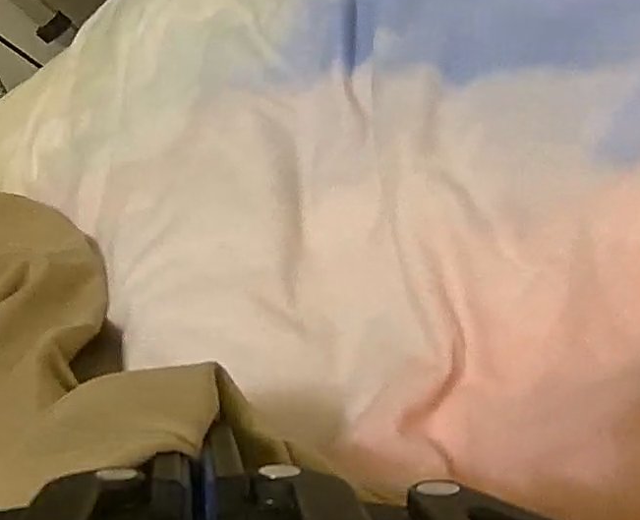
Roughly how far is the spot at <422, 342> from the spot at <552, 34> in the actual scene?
~11.8 cm
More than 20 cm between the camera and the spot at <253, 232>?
yes
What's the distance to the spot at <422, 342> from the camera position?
~21.1 cm
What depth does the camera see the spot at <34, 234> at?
~35.8 cm
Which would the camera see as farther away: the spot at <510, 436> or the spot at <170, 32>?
the spot at <170, 32>
